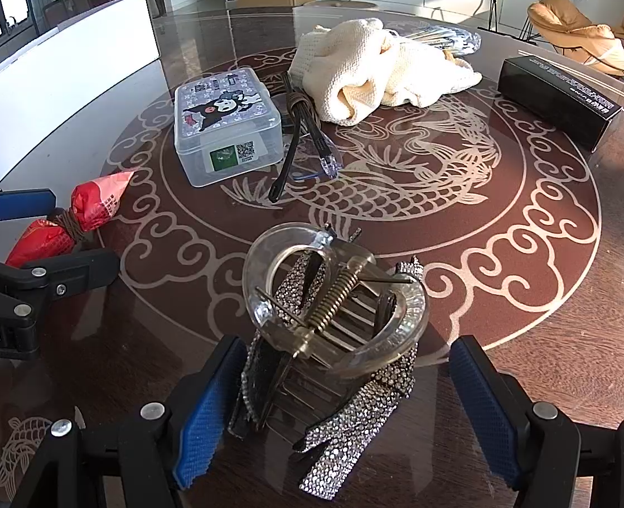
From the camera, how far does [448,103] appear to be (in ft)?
0.792

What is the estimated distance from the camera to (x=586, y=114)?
0.606 feet

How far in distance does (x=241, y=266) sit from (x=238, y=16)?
21.32 inches

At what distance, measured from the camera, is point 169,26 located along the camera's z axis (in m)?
0.527

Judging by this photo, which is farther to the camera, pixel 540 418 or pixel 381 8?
pixel 381 8

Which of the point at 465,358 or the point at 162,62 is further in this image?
the point at 162,62

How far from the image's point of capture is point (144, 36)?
34.7 centimetres

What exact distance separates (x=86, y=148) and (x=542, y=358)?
1.186 ft

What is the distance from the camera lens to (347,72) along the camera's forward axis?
17.3 cm

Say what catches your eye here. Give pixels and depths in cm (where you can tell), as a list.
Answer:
- clear wrapped packet [445,36]
- cream knit cloth [372,75]: 17.6 cm
- red packet [96,204]: 16.9 cm
- long black box [562,103]: 20.1 cm
- rhinestone bow [334,331]

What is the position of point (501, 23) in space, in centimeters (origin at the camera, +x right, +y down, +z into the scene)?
(137.3, -175.0, 185.7)

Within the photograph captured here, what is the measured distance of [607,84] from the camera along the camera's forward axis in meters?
0.297

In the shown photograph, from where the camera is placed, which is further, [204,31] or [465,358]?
[204,31]

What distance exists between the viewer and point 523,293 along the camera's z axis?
13.5cm

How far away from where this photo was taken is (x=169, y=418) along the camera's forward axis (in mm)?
75

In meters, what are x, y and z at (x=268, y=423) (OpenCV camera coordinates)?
(-0.017, 0.062, 0.114)

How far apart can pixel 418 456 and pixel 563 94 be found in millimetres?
272

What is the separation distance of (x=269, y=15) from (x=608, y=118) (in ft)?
1.662
